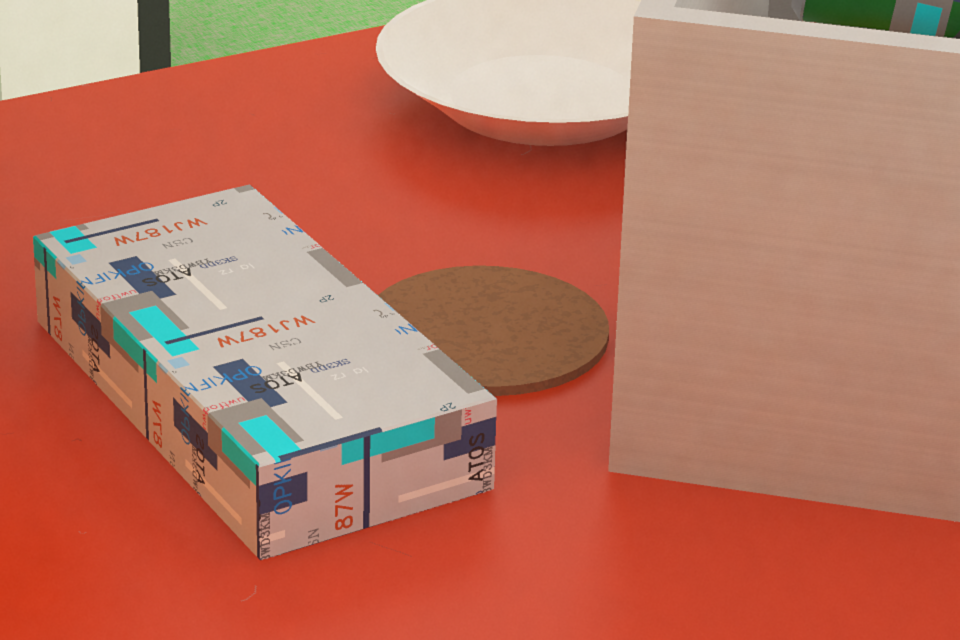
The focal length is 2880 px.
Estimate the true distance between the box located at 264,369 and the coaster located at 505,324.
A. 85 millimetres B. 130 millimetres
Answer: B. 130 millimetres
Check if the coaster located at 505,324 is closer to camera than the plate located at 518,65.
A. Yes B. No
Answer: A. Yes
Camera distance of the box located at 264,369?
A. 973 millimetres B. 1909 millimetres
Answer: A. 973 millimetres
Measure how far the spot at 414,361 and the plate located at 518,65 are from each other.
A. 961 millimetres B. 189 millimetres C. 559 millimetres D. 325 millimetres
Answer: D. 325 millimetres
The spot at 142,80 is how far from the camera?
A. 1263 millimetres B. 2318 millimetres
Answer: A. 1263 millimetres
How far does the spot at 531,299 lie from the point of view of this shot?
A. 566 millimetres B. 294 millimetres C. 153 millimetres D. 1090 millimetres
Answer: D. 1090 millimetres
